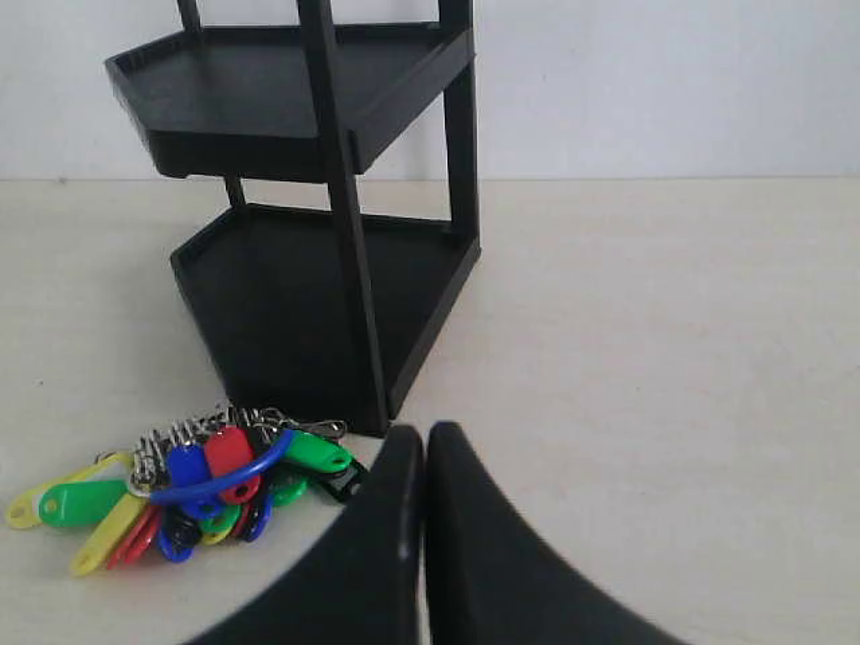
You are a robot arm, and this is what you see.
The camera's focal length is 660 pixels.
Operator: does the rack at (x=320, y=308) fall within 190 mm of gripper tips
Robot: no
